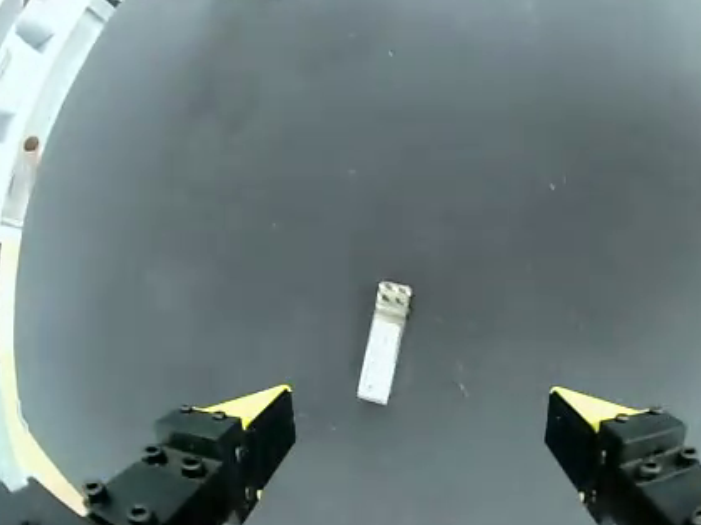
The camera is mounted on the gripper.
- Which of pixel (247, 335) and pixel (219, 12) is the camera farther from?
= pixel (219, 12)
- From where this photo was taken, how far away is pixel (321, 20)? Report lengths in cm.
= 19.9
- How do pixel (171, 169) and pixel (329, 459) compare, which is closer to the camera?
= pixel (329, 459)
- Can you measure pixel (171, 169) to pixel (247, 335)? Report lengths in cm.
= 12.8
- How far apart are pixel (321, 20) and pixel (327, 92) in real space, point to point? Report lengths in cm.
= 6.7
- Which is further into the scene, pixel (327, 92) or pixel (414, 359)?
= pixel (327, 92)
